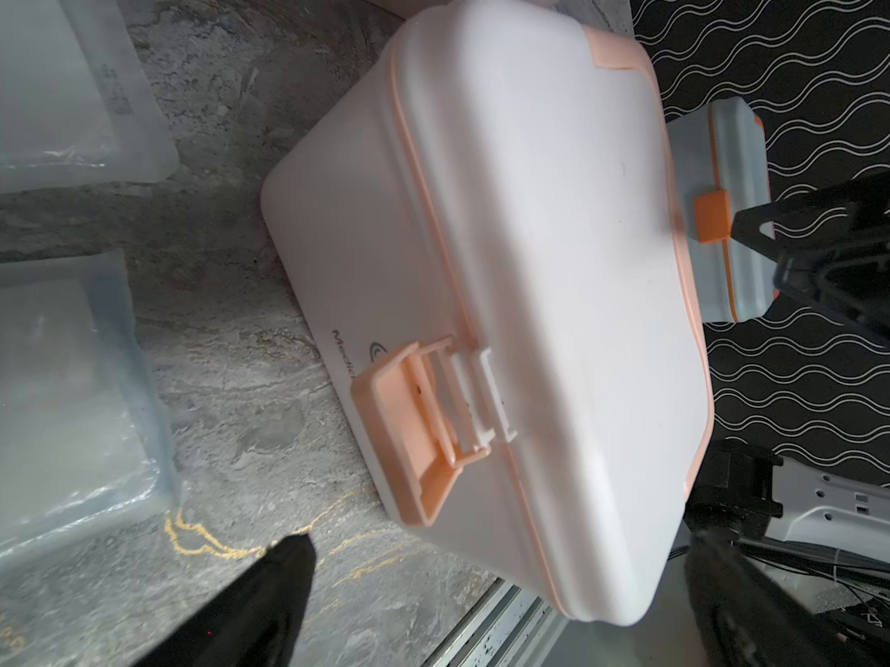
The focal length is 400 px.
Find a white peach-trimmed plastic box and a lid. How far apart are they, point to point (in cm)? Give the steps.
White peach-trimmed plastic box: at (472, 210), depth ≈ 11.7 cm
Lid: at (531, 111), depth ≈ 11.9 cm
Gap in the image plane ≈ 3.4 cm
Depth gap = 11.9 − 11.7 = 0.2 cm
Straight-line distance = √(gap in the image plane² + depth gap²) = √(3.4² + 0.2²) = 3.4 cm
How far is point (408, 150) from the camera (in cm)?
11.8
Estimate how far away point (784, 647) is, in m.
0.069
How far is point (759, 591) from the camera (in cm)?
7.6
